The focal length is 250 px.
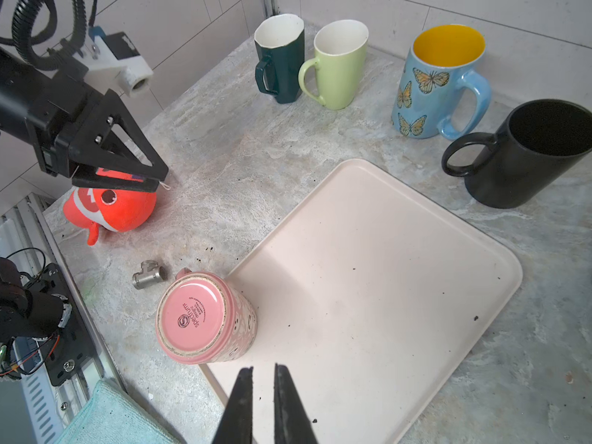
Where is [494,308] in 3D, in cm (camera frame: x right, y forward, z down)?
(23.2, 32.4, 9.8)

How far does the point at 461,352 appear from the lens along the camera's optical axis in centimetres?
30.6

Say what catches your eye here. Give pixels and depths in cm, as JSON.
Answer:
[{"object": "mug", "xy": [204, 319], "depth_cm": 23.3}]

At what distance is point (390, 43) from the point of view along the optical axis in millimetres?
571

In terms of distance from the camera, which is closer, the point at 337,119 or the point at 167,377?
the point at 167,377

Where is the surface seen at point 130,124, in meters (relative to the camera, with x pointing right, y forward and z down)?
(-0.159, 0.225, -0.087)

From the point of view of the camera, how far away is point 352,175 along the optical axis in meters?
0.429

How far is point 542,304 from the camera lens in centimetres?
32.8

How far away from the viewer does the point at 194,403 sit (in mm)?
298

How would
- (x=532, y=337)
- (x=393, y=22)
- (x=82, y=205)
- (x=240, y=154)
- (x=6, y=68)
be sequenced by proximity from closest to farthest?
(x=6, y=68), (x=532, y=337), (x=82, y=205), (x=240, y=154), (x=393, y=22)

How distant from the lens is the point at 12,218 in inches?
18.31

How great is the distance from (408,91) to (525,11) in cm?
19.0

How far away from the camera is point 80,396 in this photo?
1.005 feet

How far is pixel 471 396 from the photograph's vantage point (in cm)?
29.0

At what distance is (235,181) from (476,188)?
367 mm

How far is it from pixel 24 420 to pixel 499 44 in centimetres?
90.1

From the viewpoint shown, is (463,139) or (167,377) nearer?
(167,377)

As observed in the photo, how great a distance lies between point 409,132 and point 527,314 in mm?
278
